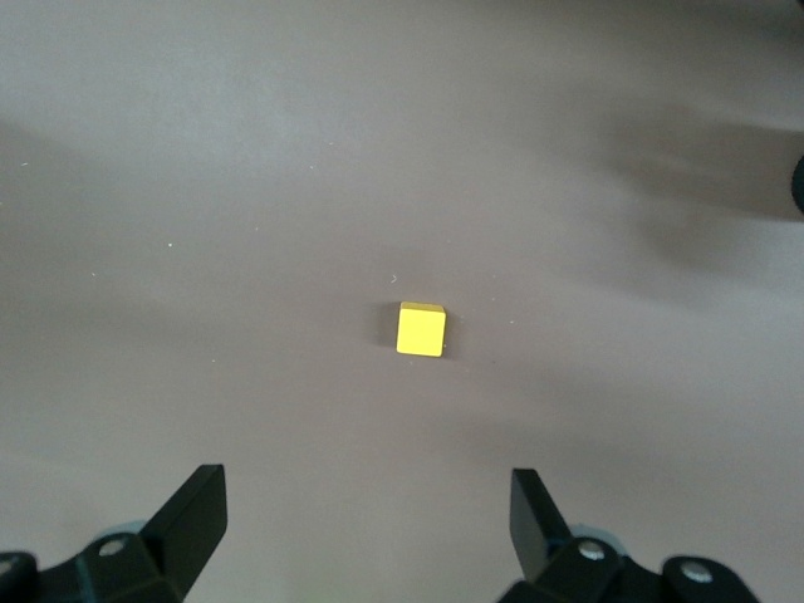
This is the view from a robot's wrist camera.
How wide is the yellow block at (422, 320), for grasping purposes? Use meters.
about 0.05m
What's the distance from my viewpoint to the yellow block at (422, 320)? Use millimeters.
about 530mm
